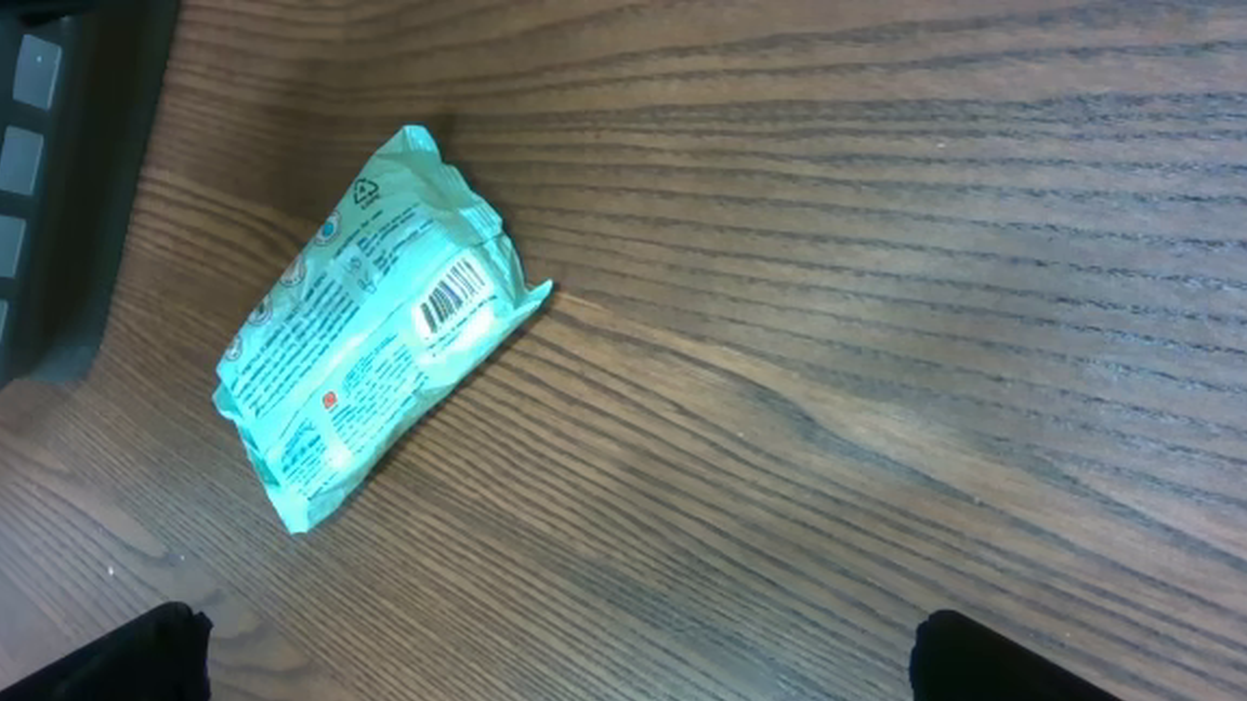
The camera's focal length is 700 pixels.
1. What's the green packet's width, in centimeters? Roughly is fine.
7
